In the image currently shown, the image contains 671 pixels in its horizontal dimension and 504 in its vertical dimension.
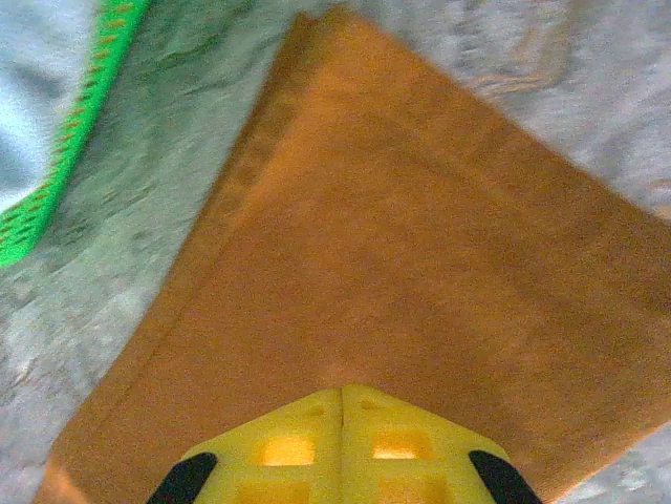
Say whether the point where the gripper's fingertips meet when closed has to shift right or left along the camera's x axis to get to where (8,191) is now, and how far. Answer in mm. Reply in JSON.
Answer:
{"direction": "left", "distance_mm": 86}

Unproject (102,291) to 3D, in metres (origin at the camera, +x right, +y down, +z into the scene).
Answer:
(-0.131, 0.022, 0.227)

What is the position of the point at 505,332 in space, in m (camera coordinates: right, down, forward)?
(0.065, 0.031, 0.156)

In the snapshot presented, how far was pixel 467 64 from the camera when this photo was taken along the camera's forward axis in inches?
5.89

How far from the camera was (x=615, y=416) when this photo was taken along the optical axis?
147mm

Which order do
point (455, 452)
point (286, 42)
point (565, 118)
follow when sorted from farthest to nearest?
point (286, 42) → point (565, 118) → point (455, 452)

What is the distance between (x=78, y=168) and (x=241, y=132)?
105 mm

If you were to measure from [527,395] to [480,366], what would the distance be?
0.065 feet

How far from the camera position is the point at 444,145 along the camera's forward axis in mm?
154

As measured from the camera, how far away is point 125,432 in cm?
21.8

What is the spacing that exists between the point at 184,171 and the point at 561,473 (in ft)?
0.678

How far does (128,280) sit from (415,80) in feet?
0.576

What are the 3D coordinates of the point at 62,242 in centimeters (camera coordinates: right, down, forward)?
(-15.7, -0.6, 23.2)

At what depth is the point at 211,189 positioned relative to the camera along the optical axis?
19.4 centimetres

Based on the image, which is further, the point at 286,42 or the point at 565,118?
the point at 286,42

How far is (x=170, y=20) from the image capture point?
0.189 m

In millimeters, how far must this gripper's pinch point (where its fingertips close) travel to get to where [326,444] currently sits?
27

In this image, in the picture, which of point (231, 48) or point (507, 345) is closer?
point (507, 345)

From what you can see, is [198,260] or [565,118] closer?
[565,118]

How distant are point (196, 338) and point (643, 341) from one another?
0.190m

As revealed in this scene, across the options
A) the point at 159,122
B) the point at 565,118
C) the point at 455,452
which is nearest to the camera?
the point at 455,452

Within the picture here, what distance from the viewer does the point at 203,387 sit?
0.209m

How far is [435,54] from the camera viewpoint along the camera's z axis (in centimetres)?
15.3

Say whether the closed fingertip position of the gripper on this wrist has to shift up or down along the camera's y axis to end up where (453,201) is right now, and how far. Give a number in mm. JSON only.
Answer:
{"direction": "up", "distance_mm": 55}

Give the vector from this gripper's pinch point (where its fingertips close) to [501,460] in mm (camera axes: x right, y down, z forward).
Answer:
(24, -4, -32)

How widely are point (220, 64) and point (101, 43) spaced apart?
0.051m

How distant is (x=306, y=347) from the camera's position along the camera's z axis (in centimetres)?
18.7
